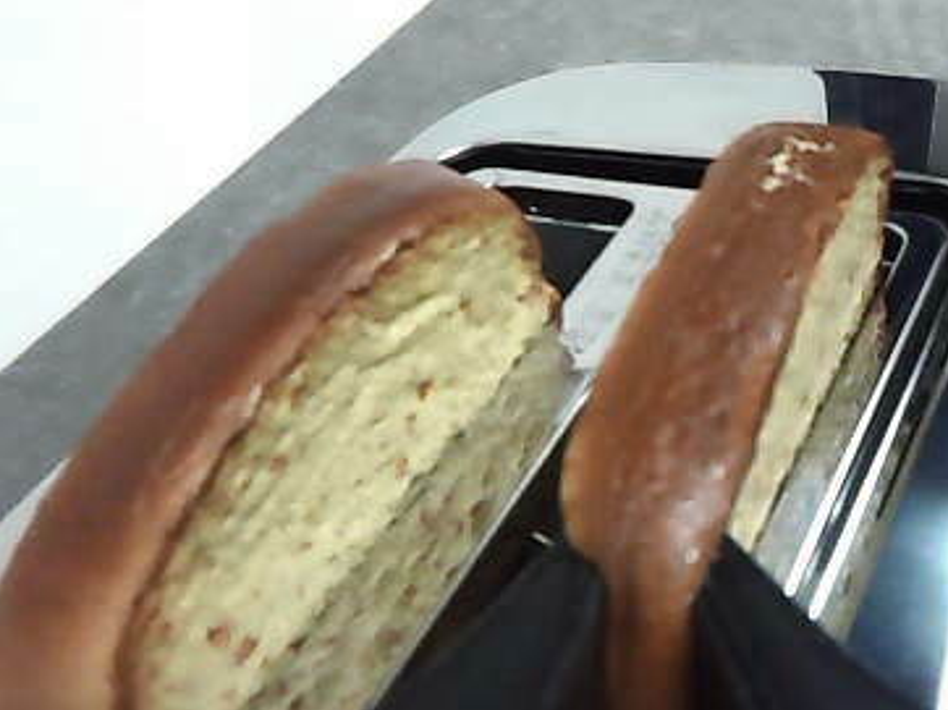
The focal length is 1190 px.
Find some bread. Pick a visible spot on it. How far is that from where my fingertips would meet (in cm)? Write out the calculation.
Where the fingertips would meet: at (644, 553), depth ≈ 13.3 cm
Bread: at (268, 509), depth ≈ 15.4 cm
Ahead = object depth - fingertip depth = 15.4 - 13.3 = 2.1 cm
Right of the fingertips ≈ -4.9 cm
Down from the fingertips ≈ -0.1 cm
Total distance = √(ahead² + right² + down²) = √(2.1² + (-4.9)² + (-0.1)²) = 5.3 cm
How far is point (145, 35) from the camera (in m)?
0.618
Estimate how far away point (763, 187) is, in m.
0.134
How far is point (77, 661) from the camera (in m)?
0.139
